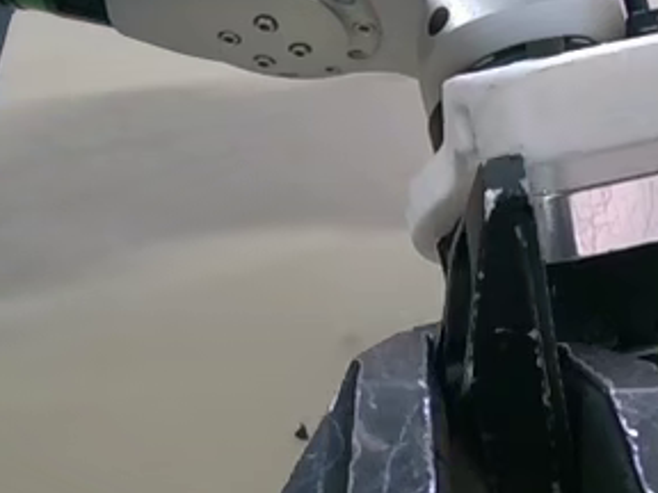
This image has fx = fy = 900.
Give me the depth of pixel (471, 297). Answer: approx. 86 mm
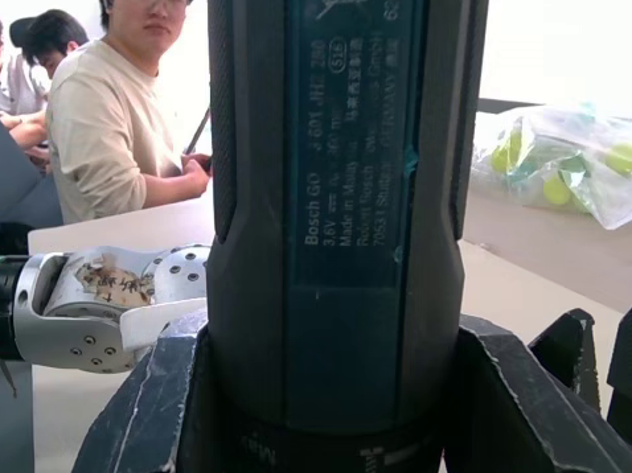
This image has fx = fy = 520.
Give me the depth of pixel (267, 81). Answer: approx. 60 mm
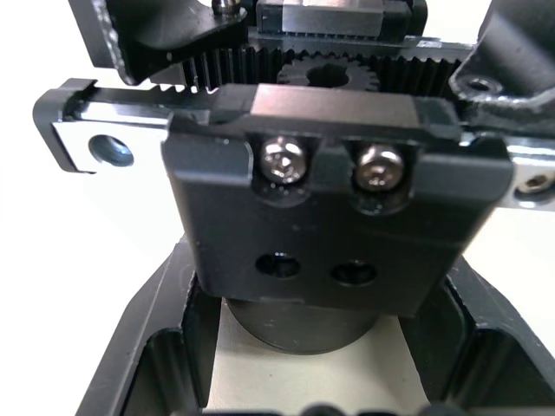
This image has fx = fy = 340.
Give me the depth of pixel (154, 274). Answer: approx. 70 mm
